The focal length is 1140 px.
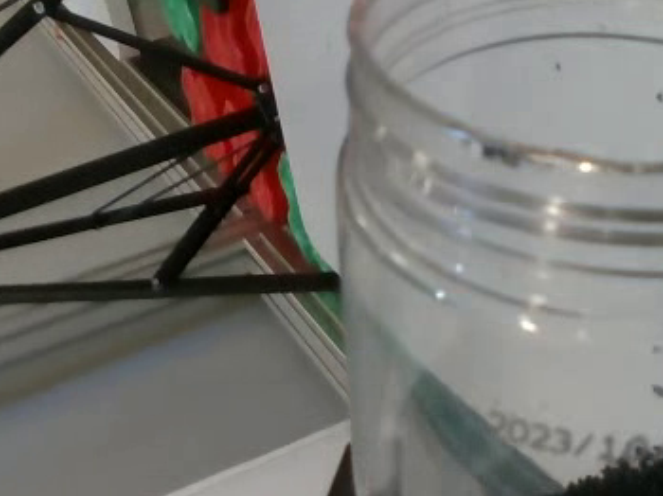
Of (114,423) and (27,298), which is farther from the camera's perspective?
(114,423)

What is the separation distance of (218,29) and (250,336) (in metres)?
0.31

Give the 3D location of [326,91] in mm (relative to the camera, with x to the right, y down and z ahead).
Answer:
(-3, -101, 747)

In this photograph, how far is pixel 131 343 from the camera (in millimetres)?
1214

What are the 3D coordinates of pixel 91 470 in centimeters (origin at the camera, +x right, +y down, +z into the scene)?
(-22.0, 20.5, 104.4)

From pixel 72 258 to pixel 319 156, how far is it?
57.0 cm

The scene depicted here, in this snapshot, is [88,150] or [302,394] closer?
[302,394]

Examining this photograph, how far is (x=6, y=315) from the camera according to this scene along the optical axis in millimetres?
1199

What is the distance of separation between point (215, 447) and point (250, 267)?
0.812 feet

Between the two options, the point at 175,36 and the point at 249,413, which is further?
the point at 175,36

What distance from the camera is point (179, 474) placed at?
3.346 ft

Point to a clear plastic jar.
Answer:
(624, 315)

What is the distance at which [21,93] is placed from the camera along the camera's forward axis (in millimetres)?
2061

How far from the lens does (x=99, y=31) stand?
0.96 metres

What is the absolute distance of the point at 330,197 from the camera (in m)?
0.82

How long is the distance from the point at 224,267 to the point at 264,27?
47.8 cm

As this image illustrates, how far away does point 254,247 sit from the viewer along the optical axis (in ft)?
3.99

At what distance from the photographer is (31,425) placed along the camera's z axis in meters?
1.12
